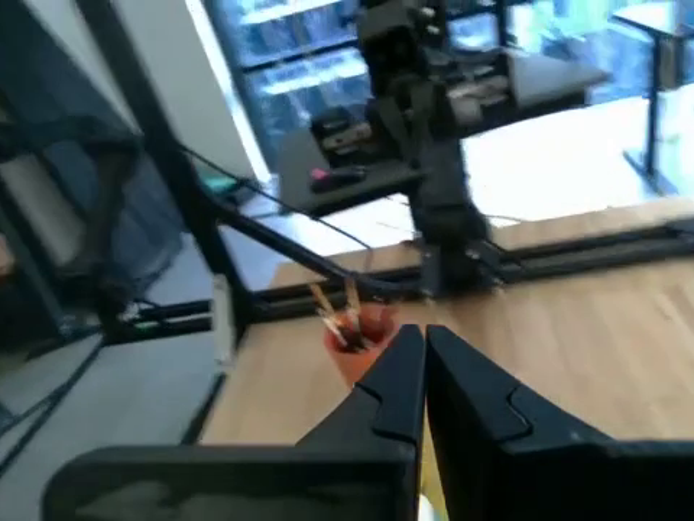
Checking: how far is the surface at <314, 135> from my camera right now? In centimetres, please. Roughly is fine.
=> about 44 centimeters
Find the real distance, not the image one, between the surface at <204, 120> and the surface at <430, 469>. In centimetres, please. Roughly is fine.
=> about 363 centimeters
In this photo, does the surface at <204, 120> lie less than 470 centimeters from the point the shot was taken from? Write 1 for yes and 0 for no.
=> 1
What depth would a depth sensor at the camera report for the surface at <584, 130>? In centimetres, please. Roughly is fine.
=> about 310 centimeters
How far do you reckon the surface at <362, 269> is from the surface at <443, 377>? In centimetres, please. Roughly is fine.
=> about 78 centimeters
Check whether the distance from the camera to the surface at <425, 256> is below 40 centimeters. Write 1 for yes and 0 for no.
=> 0
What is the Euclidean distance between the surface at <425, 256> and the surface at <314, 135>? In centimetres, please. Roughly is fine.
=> about 41 centimeters
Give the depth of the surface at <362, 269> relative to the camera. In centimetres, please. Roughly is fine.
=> about 86 centimeters
